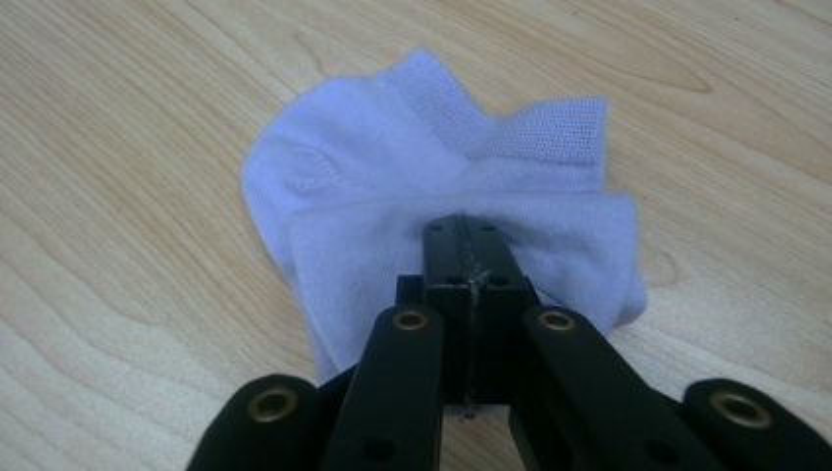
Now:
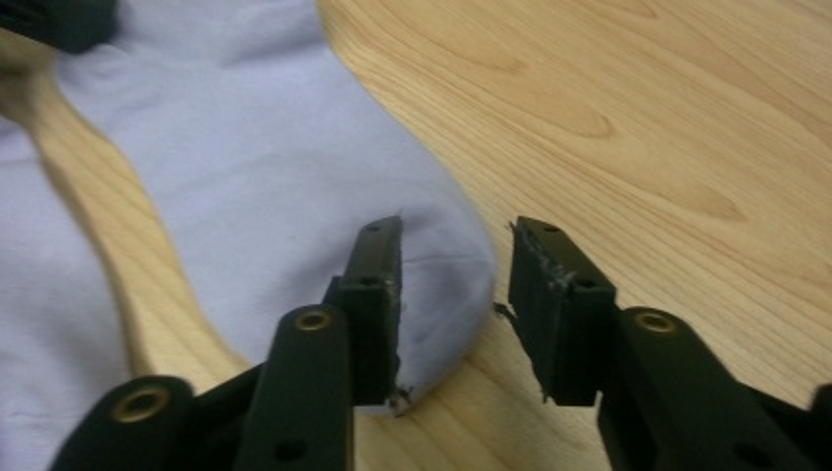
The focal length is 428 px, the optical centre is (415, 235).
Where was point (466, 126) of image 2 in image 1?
hidden
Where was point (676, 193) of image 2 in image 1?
[775, 362]
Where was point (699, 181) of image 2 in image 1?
[804, 339]
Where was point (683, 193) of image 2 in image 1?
[786, 360]
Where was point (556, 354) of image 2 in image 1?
on the gripper
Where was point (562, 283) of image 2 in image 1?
on the gripper
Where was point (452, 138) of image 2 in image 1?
hidden
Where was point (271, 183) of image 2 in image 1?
hidden
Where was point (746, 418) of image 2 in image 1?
on the gripper
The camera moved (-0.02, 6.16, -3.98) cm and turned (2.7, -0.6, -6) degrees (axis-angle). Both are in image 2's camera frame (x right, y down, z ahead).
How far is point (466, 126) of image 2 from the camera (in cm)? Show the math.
Match in image 1: hidden, so can't triangulate
Depth ≈ 15.3 cm
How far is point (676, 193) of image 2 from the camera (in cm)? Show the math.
Match in image 1: (775, 362)
Lens distortion: small
With the camera's turn undone = (775, 362) rotated by (-2.7, 0.6, 6) degrees = (772, 424)
Shift in y = 424 - 193 = 231 px
Pixels from centre = 424 - 235 = 189 px
Depth = (focal length × move down - pixels from centre × move ahead) / shift = (428 × 6.16 - 189 × (-3.98)) / 231 = (2636.48 - (-752.22)) / 231 = 3388.7 / 231 = 14.7 cm
